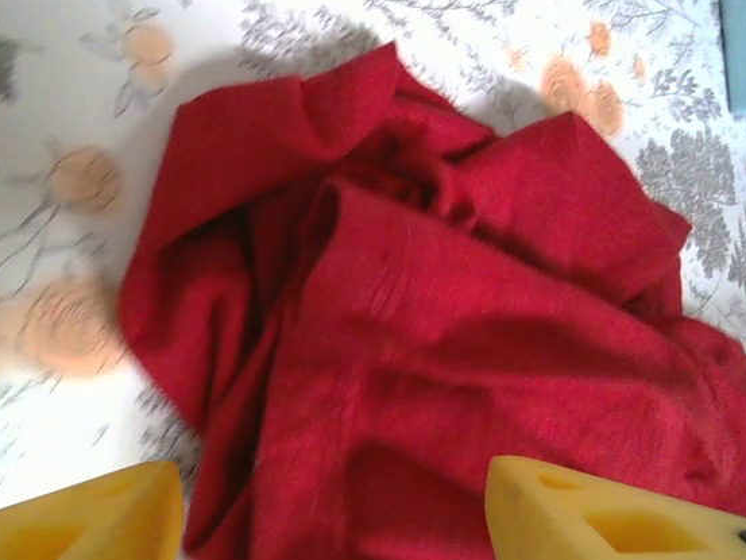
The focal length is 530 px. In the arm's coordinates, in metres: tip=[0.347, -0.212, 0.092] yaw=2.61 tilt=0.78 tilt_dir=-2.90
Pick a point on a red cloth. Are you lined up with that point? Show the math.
Red cloth: at (294, 247)
Where the gripper would land if lowered vertically: (201, 427)
Offset right in the picture ~ 0.024 m
Offset up in the picture ~ 0.051 m
Picture right, in the arm's axes = (cos(yaw), sin(yaw)) = (cos(2.61), sin(2.61)) = (-0.862, 0.507)
Picture up, in the arm's axes = (-sin(yaw), cos(yaw)) = (-0.507, -0.862)
Move = offset right * picture right + offset up * picture up = 0.024 * (-0.862, 0.507) + 0.051 * (-0.507, -0.862) = (-0.047, -0.032) m
Goal = tip + move = (0.347, -0.212) + (-0.047, -0.032) = (0.300, -0.244) m
Length of the move = sqrt((-0.047)**2 + (-0.032)**2) = 0.057 m
Lined up (within 0.02 m)? 0.057 >= 0.02, so no
